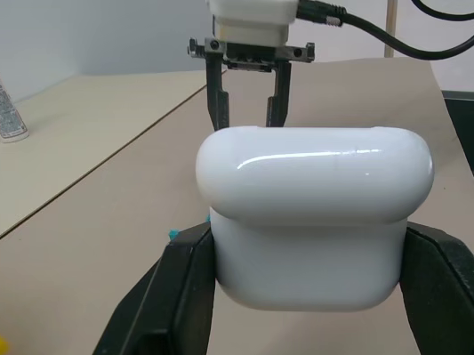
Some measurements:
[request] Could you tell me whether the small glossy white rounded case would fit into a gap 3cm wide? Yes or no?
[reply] no
